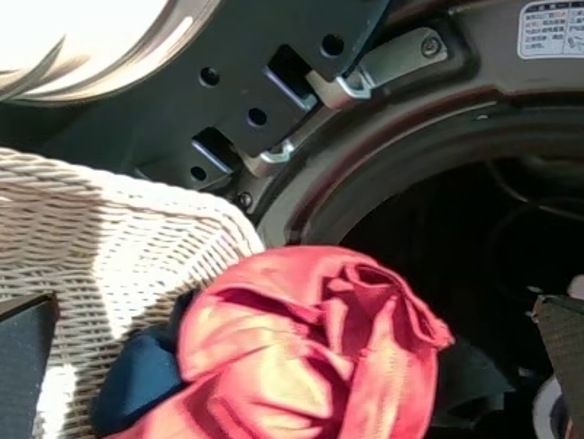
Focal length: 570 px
1. The spot at 133,168 — depth? Reply in plain English.
It's roughly 32.7 cm from the lens.
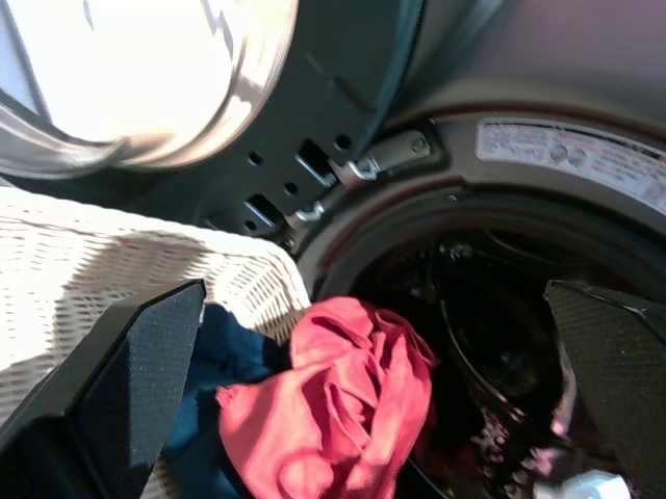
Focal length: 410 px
2. The dark drum at 490,313 — depth? Reply in plain English.
It's roughly 28.8 cm from the lens.
